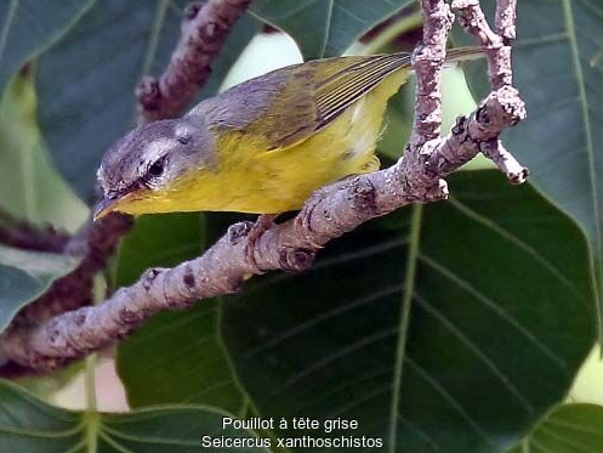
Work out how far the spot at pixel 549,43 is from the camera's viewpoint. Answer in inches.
It's 15.3 in away.

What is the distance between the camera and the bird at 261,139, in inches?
Roughly 15.8 in.

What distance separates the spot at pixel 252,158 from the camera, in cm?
The camera is 39.5 cm from the spot at pixel 252,158.

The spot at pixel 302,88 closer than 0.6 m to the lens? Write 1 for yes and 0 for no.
1

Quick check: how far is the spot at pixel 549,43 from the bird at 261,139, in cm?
roughly 7.3 cm

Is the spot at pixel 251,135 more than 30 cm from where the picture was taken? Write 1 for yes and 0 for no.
1

